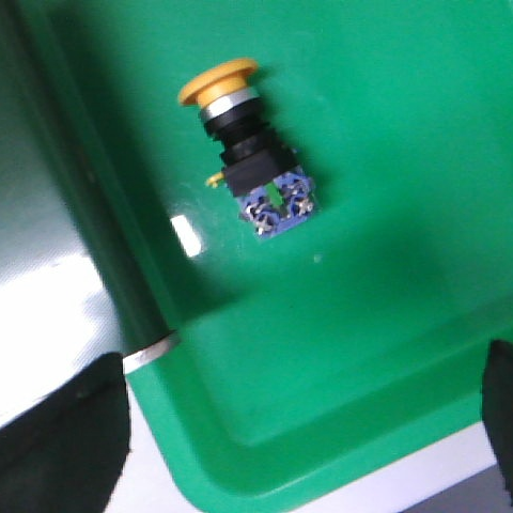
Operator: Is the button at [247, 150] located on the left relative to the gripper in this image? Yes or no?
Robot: yes
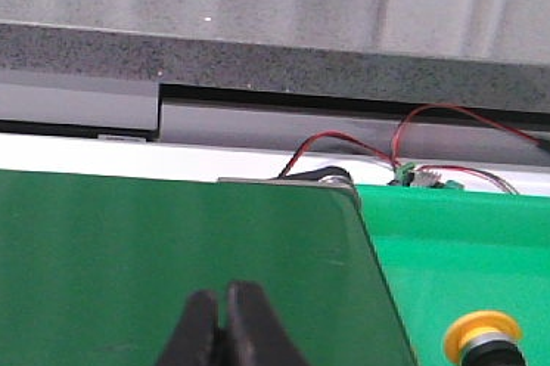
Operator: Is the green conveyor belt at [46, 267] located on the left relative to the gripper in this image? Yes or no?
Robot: yes
